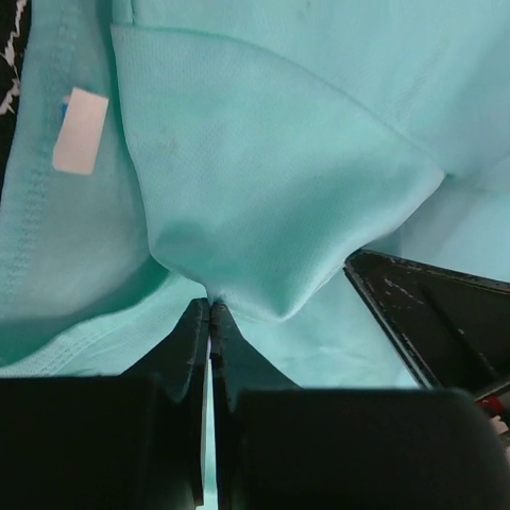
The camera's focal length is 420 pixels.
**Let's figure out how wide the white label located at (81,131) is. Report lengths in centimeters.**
1.3cm

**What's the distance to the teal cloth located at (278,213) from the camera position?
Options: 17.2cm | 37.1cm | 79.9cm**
17.2cm

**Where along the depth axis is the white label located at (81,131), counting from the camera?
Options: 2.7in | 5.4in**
5.4in

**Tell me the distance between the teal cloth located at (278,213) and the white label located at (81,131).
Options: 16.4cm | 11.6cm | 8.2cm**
8.2cm

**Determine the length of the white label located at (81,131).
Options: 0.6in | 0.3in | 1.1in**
1.1in

